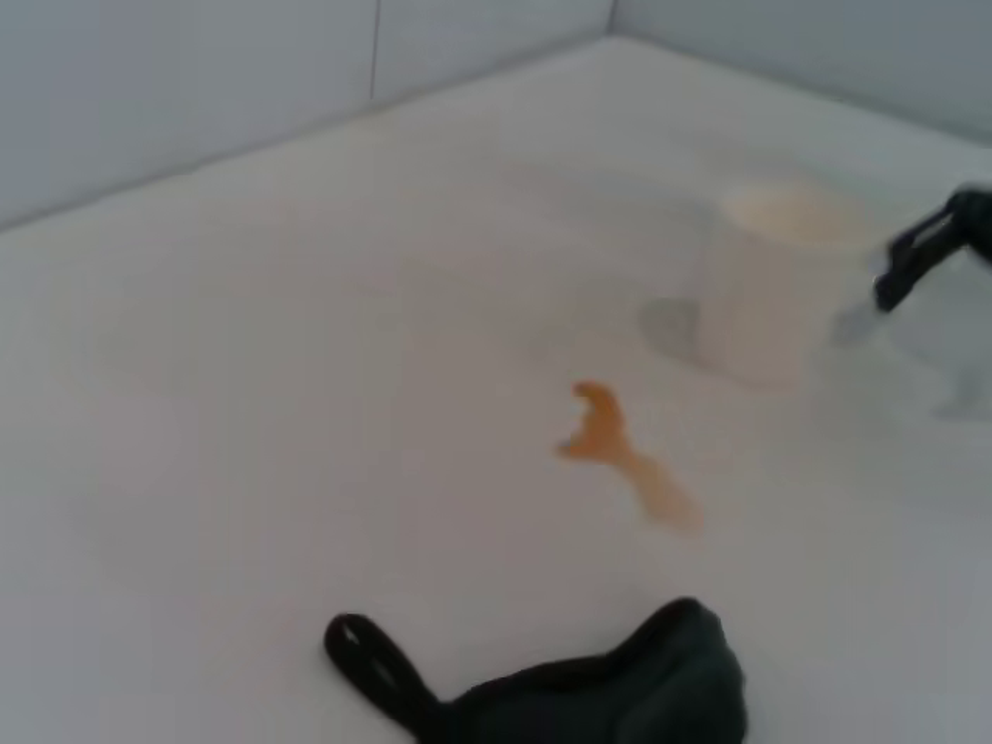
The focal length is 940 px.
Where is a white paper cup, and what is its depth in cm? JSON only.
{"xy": [755, 295], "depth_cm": 42.5}
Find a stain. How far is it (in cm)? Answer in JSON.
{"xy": [600, 440], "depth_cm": 41.1}
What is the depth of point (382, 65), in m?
0.65
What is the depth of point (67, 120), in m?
0.47
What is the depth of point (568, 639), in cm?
31.8
